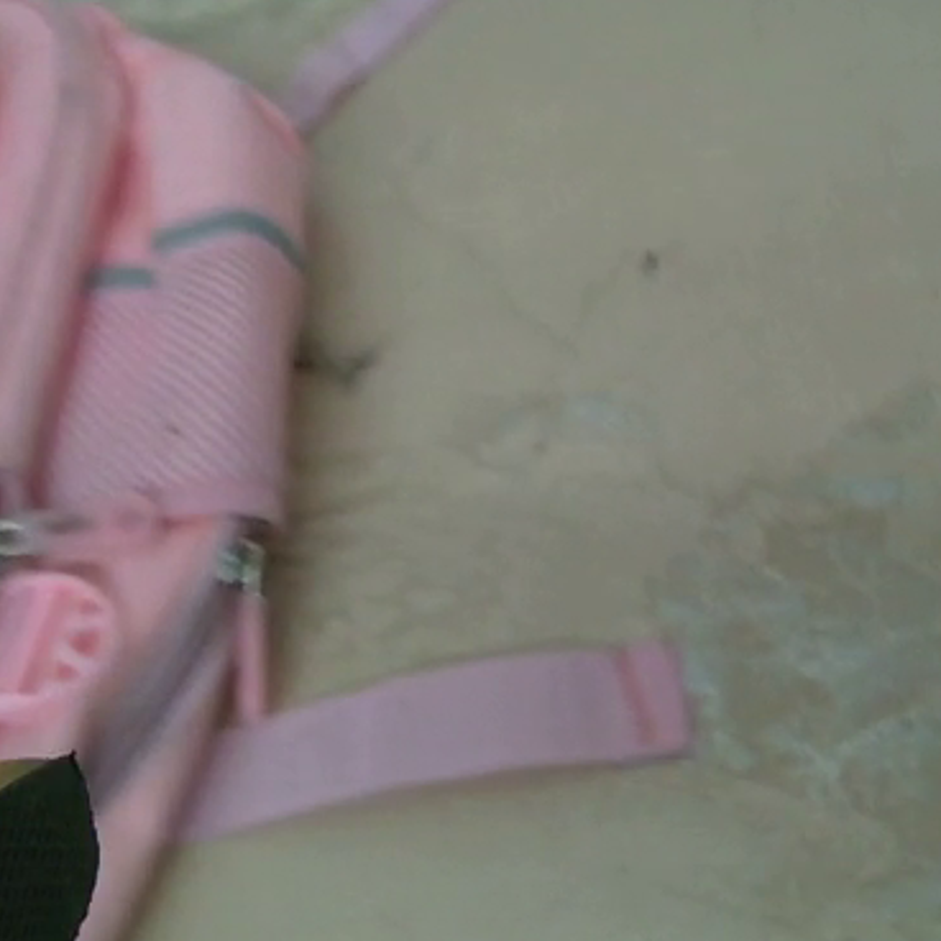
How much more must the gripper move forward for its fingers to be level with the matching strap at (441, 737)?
About 0.108 m along the axis.
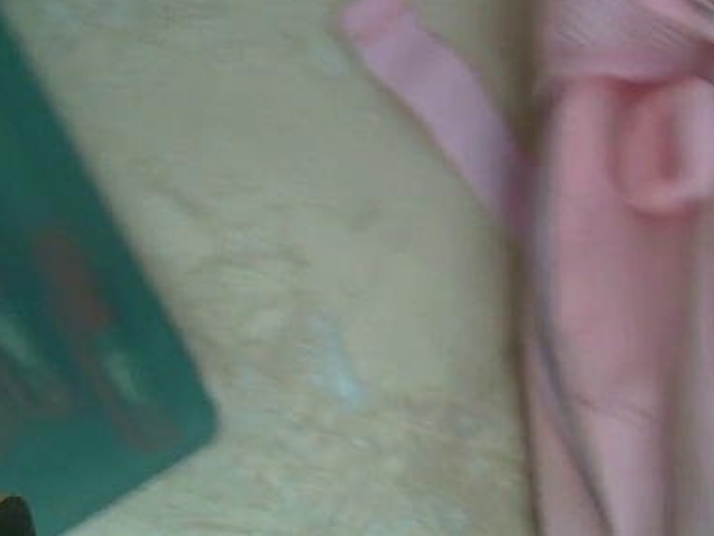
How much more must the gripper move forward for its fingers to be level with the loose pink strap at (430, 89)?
About 0.181 m along the axis.
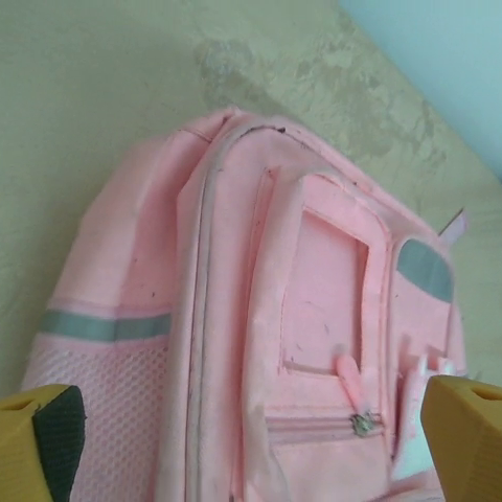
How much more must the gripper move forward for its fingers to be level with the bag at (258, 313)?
About 0.076 m along the axis.
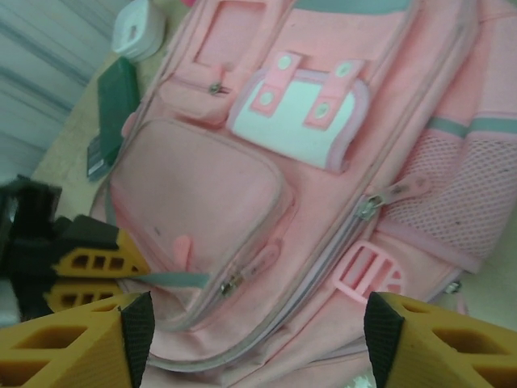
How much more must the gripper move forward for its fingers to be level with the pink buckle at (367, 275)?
About 0.080 m along the axis.
